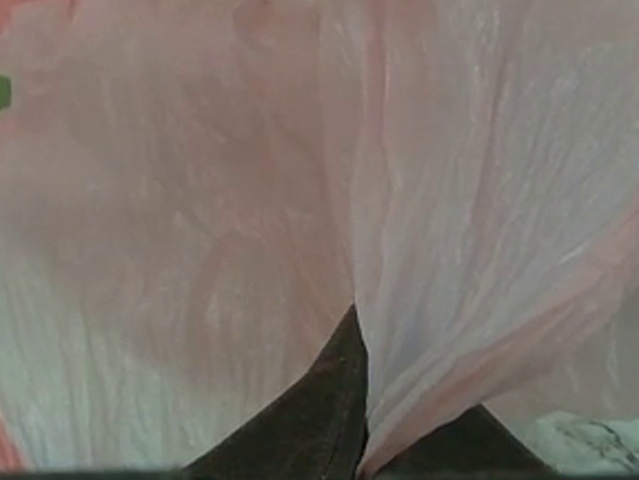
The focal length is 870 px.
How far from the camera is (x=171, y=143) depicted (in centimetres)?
19.2

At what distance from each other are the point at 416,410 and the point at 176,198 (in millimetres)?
108

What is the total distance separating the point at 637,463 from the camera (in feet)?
0.716

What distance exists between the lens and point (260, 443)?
90mm

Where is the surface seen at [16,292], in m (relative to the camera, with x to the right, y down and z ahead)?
(-0.066, 0.011, 0.201)

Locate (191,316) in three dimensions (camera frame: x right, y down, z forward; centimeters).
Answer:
(-2.7, 1.6, 19.3)

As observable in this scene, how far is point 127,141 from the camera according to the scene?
19.5 centimetres

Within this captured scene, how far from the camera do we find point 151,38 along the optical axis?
19.3cm

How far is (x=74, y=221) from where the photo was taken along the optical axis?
199 mm

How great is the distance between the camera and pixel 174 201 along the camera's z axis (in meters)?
0.193

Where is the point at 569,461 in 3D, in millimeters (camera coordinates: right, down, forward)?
(66, 58, 226)

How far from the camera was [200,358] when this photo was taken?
19.3 centimetres

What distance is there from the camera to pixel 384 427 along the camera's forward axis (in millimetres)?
92
